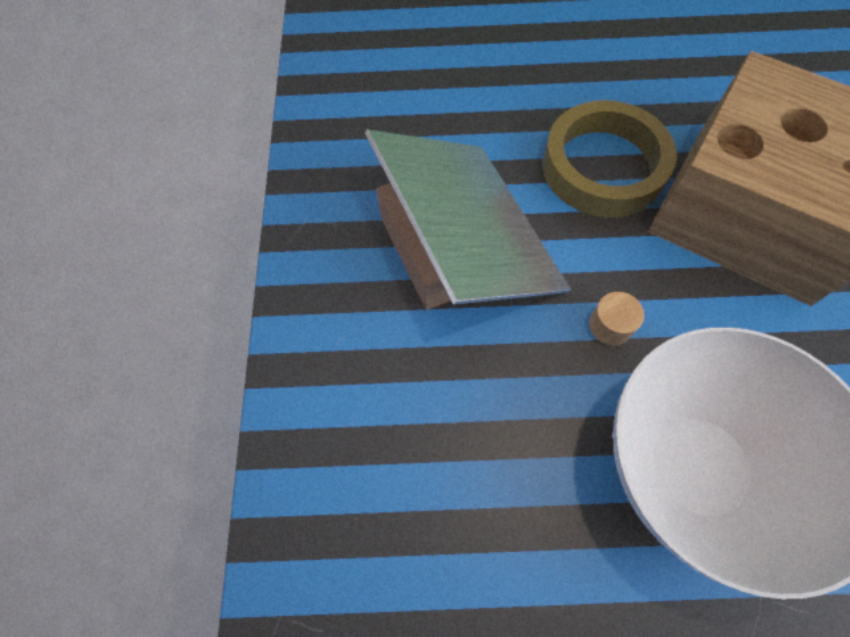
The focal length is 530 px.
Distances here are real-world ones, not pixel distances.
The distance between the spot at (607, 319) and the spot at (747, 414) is 10.5cm.
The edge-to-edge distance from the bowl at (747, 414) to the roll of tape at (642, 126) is 12.8cm.
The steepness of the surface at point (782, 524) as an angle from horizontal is 45°.
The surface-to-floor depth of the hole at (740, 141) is 1.8cm.
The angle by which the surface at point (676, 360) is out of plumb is 28°.
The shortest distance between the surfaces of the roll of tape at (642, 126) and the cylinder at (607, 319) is 7.9cm.
